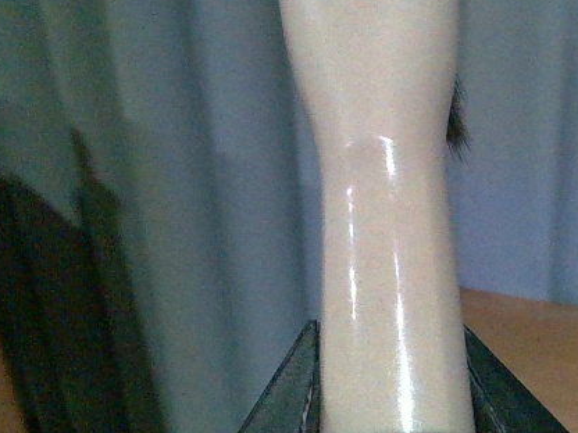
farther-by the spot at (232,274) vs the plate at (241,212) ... Not visible.
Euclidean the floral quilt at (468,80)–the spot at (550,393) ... Not in view.
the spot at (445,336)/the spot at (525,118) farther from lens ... The spot at (525,118).
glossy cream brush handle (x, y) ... (373,88)
